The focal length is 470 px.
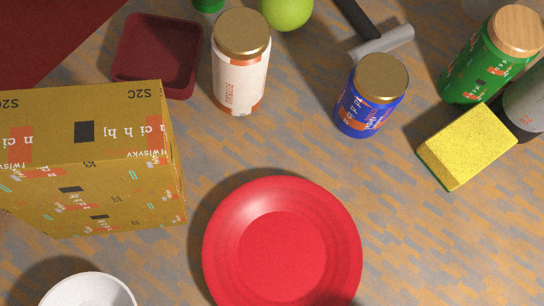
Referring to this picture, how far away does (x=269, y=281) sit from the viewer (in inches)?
21.56

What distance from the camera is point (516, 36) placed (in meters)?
0.531

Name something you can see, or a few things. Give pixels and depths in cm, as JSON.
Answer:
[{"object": "hammer", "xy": [371, 34], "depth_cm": 66.6}, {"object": "box", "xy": [90, 159], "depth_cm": 34.2}, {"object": "jar", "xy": [240, 59], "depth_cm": 49.7}]

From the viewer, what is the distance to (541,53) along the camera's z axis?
710 mm

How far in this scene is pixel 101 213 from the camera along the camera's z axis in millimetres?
469

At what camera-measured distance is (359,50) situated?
0.652 meters

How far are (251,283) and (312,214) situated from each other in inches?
4.37

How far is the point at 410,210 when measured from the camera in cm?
60.1

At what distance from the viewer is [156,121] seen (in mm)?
358

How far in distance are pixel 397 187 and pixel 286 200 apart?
15.0 centimetres

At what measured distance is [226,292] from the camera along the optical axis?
1.729 ft

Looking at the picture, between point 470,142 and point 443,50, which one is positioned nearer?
point 470,142

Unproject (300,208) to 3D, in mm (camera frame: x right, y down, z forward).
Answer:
(36, 69, 580)

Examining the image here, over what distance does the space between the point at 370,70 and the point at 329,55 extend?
149 millimetres

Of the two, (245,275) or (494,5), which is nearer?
(245,275)

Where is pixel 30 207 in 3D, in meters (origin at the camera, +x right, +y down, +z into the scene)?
(-0.217, 0.049, 0.420)

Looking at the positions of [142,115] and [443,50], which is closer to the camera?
[142,115]

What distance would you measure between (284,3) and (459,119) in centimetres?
27.7
